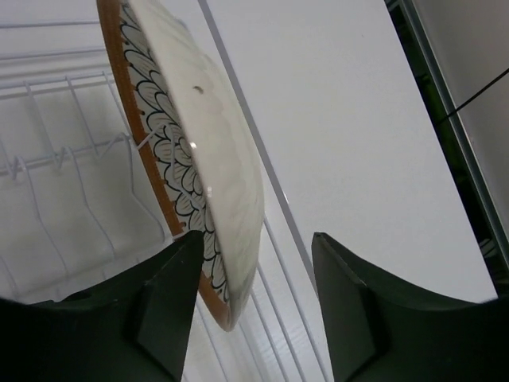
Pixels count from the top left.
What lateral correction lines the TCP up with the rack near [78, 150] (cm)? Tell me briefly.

Best guess: 15.6 cm left.

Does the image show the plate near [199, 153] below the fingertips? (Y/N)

N.

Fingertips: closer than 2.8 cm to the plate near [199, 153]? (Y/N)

N

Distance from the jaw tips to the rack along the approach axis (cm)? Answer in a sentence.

I'd say 12.8 cm.

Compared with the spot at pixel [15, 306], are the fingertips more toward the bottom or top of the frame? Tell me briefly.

The fingertips are nearer the top of the frame than the spot at pixel [15, 306].

